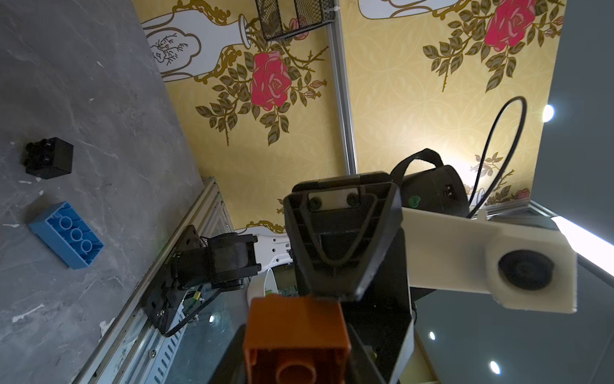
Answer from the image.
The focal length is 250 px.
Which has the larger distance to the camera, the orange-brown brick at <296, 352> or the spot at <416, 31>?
That's the spot at <416, 31>.
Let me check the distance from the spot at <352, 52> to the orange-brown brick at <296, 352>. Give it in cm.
It's about 66.4 cm.
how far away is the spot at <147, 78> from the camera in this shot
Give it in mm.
I'd say 478 mm.
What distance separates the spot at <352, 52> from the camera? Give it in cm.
Somewhere near 62.2 cm.
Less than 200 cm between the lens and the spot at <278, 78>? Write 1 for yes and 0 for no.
1
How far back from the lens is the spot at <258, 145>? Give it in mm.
It's about 698 mm away.
